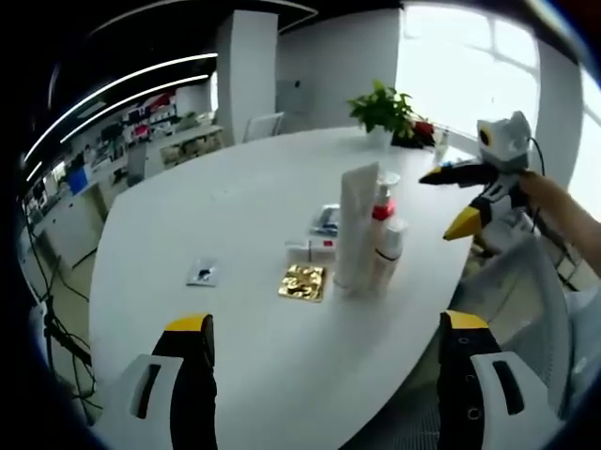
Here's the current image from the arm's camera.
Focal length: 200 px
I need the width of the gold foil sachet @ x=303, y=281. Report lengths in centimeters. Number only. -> 6.2
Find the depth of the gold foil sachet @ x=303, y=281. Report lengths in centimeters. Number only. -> 29.4
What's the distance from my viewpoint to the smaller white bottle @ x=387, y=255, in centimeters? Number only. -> 22.5
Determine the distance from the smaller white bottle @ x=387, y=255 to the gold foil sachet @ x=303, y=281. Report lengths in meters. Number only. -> 0.133
